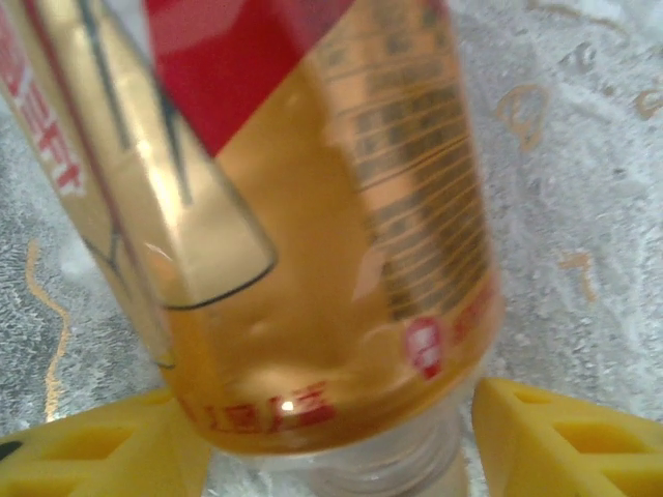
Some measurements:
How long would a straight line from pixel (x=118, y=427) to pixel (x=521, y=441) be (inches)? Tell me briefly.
Pixel (x=118, y=427) and pixel (x=521, y=441) sit about 2.8in from each other.

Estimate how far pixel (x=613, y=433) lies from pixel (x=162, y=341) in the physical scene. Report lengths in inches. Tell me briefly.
distance from pixel (x=162, y=341) to pixel (x=613, y=433) is roughly 2.9in

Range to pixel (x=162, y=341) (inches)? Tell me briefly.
Pixel (x=162, y=341) has a depth from the camera of 2.2in.

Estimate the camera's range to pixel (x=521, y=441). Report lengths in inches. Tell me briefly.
In camera coordinates, pixel (x=521, y=441) has a depth of 2.7in.

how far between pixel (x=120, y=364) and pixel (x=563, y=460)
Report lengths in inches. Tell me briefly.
The straight-line distance between pixel (x=120, y=364) and pixel (x=563, y=460) is 3.6in.

